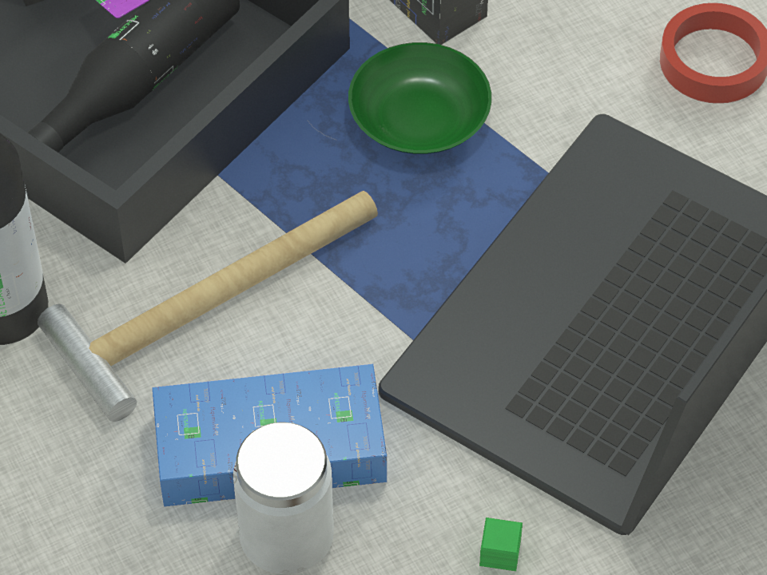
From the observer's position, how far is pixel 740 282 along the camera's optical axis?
1956mm

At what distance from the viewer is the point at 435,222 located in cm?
200.6

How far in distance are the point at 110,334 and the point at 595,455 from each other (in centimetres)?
40.0

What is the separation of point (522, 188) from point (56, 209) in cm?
39.5

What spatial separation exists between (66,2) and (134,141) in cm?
17.5

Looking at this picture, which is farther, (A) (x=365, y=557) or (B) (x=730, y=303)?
(B) (x=730, y=303)

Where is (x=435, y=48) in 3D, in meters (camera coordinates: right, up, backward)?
(0.046, 0.210, -2.084)

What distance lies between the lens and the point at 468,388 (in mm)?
1897

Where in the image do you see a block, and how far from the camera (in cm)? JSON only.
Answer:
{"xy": [501, 544], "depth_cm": 179.7}

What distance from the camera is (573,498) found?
1838 millimetres

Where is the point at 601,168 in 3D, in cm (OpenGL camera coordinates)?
(18.5, 10.2, -202.5)

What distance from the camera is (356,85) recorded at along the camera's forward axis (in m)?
2.063

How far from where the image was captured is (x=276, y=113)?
6.775 ft

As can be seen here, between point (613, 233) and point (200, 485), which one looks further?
point (613, 233)

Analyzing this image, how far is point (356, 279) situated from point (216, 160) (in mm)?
163

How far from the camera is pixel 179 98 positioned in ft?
6.826

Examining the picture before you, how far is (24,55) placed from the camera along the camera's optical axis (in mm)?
2110

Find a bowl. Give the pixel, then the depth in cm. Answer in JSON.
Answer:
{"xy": [419, 97], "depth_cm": 207.9}
